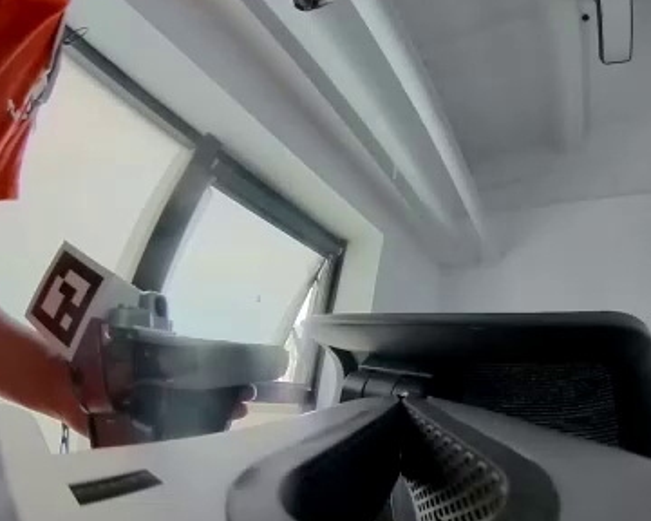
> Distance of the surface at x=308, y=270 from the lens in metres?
around 1.77 m
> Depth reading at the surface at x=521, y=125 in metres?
around 2.11 m
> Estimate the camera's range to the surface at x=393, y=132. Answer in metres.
around 1.14 m
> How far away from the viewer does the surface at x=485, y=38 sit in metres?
around 1.59 m
